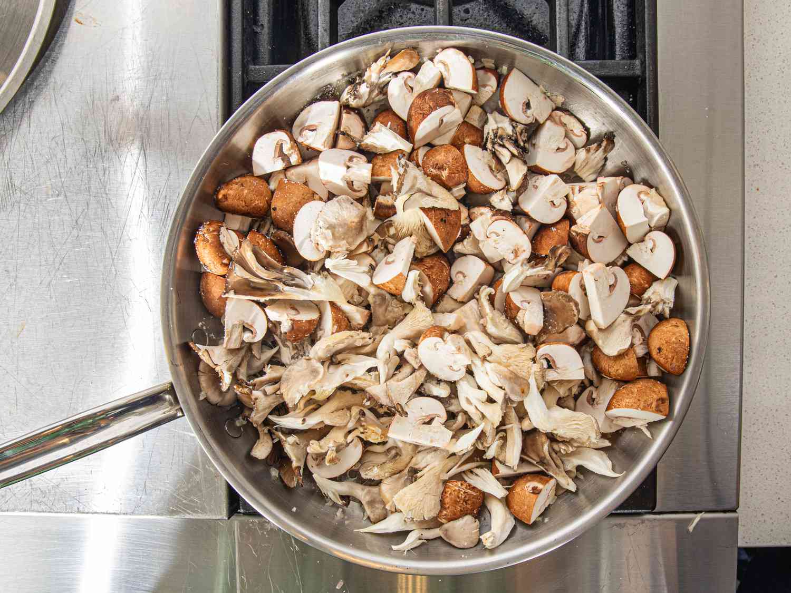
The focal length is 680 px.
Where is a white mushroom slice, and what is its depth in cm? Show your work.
Location: (606, 292)
Edges: (604, 264), (607, 326)
Span in the image = sqrt((607 - 604)^2 + (326 - 264)^2) = 62 px
Physical span ≈ 3.6 cm
Distance = focal length * physical span / span in the image = 680 * 3.6 / 62 = 39.5 cm
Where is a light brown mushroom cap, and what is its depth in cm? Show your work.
Location: (670, 344)
Edges: (667, 319), (672, 374)
Span in the image = sqrt((672 - 667)^2 + (374 - 319)^2) = 55 px
Physical span ≈ 3.2 cm
Distance = focal length * physical span / span in the image = 680 * 3.2 / 55 = 39.6 cm
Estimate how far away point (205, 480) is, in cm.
46.4
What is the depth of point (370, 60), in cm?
40.1
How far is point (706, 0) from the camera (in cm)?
44.7
